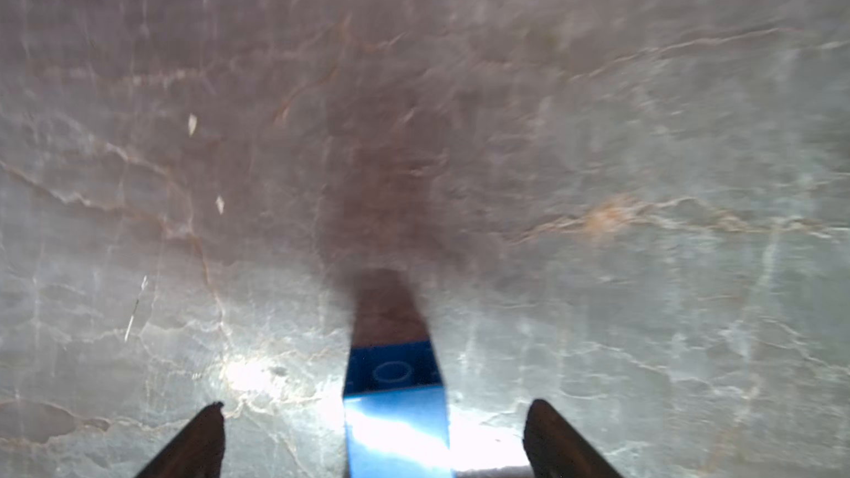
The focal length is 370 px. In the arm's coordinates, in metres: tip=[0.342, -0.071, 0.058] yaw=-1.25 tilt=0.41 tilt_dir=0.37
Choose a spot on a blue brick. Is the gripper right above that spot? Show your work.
Blue brick: at (397, 433)
Where the gripper would land: (373, 387)
Error right in the picture ≈ 0.007 m
Error up in the picture ≈ -0.013 m
Picture right, in the arm's axes = (cos(yaw), sin(yaw)) = (cos(-1.25), sin(-1.25)) = (0.315, -0.949)
Picture up, in the arm's axes = (-sin(yaw), cos(yaw)) = (0.949, 0.315)
Move = error right × picture right + error up × picture up = 0.007 × (0.315, -0.949) + (-0.013) × (0.949, 0.315) = (-0.010, -0.011) m
New position = tip + move = (0.342, -0.071) + (-0.010, -0.011) = (0.332, -0.082) m
Distance to move = √((-0.010)² + (-0.011)²) = 0.015 m
Lined up (within 0.02 m)? 0.015 < 0.02, so yes
